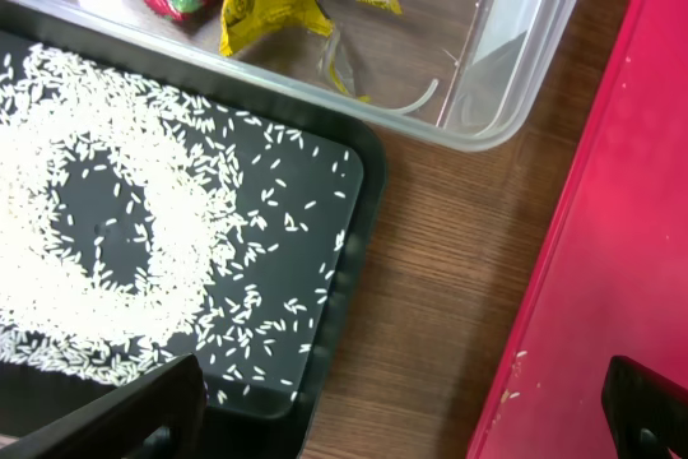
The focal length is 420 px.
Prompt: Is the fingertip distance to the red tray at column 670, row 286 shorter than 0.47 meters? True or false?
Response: True

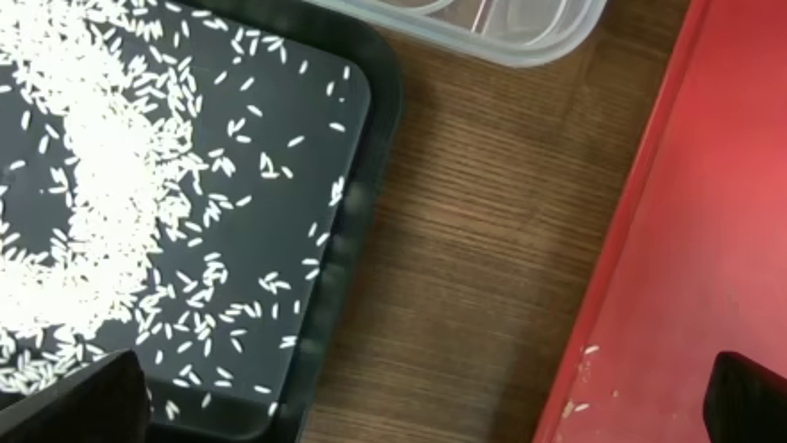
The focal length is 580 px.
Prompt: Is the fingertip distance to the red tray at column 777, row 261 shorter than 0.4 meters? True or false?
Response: True

